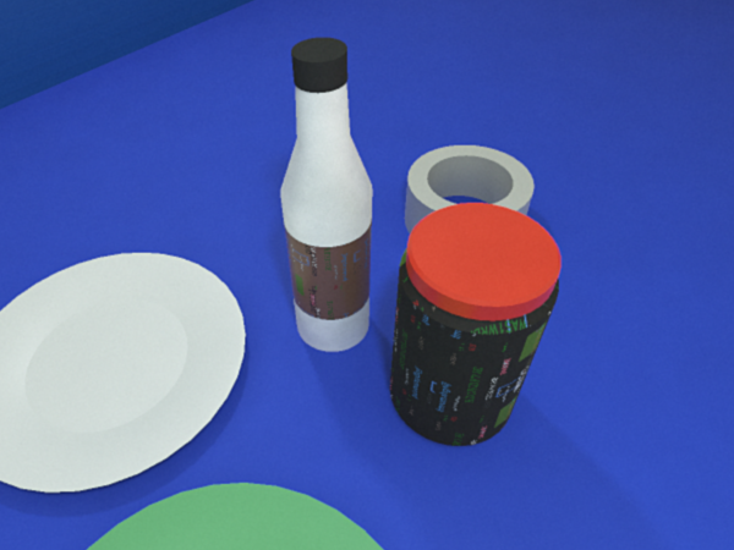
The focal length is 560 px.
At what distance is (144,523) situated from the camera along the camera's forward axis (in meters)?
0.331

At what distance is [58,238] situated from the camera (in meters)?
0.532

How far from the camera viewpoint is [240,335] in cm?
43.5

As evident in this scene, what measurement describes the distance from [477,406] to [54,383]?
0.318m

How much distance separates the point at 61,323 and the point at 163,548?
0.741ft

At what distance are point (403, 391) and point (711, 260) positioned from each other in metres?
0.323

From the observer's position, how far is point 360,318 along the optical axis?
0.429 m

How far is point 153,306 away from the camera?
1.534 feet

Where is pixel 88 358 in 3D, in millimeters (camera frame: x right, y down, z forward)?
(-225, 68, 428)

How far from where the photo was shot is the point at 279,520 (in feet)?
1.109

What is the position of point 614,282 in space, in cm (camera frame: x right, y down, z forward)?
(20.9, 0.7, 50.0)

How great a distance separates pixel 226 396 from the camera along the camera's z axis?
39.6cm

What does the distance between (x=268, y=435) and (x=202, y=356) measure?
8.6cm

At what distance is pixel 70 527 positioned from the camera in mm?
341
